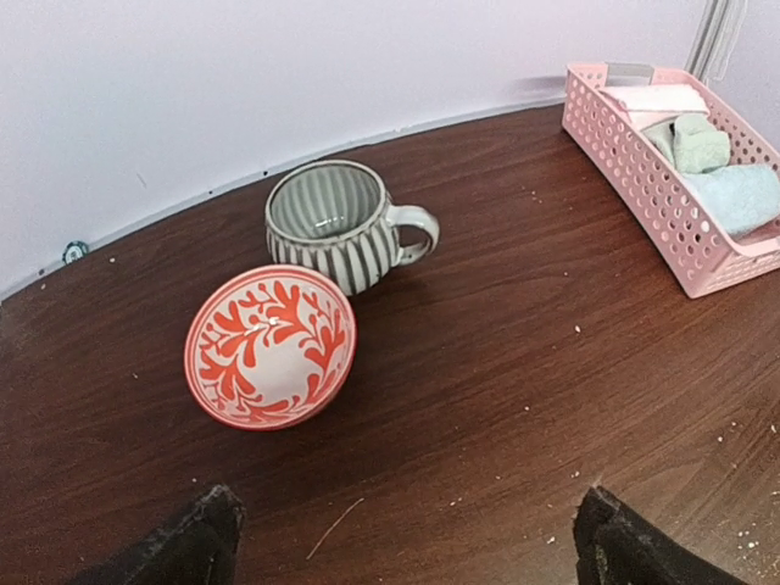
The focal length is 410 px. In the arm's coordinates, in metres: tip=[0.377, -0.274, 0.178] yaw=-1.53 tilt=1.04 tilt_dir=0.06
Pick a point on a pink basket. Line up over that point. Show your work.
Pink basket: pixel (708, 261)
Going straight down, the gripper lands at: (412, 541)
Error right in the picture: about 0.245 m
Error up in the picture: about 0.176 m
Picture right, in the arm's axes = (cos(yaw), sin(yaw)) = (cos(-1.53), sin(-1.53)) = (0.041, -0.999)
Picture up, in the arm's axes = (-sin(yaw), cos(yaw)) = (0.999, 0.041)
Move = error right * picture right + error up * picture up = 0.245 * (0.041, -0.999) + 0.176 * (0.999, 0.041) = (0.186, -0.238) m
Target = tip + move = (0.377, -0.274) + (0.186, -0.238) = (0.563, -0.512) m
Distance to move = sqrt(0.186^2 + (-0.238)^2) = 0.302 m
Lined up before moving (within 0.02 m)? 0.302 >= 0.02, so no
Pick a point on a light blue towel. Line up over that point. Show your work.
Light blue towel: pixel (740, 194)
Going straight down, the gripper lands at: (412, 541)
Error right in the picture: about 0.338 m
Error up in the picture: about 0.261 m
Picture right, in the arm's axes = (cos(yaw), sin(yaw)) = (cos(-1.53), sin(-1.53)) = (0.041, -0.999)
Picture up, in the arm's axes = (-sin(yaw), cos(yaw)) = (0.999, 0.041)
Move = error right * picture right + error up * picture up = 0.338 * (0.041, -0.999) + 0.261 * (0.999, 0.041) = (0.275, -0.327) m
Target = tip + move = (0.377, -0.274) + (0.275, -0.327) = (0.652, -0.601) m
Distance to move = sqrt(0.275^2 + (-0.327)^2) = 0.427 m
Lined up before moving (within 0.02 m)? 0.427 >= 0.02, so no
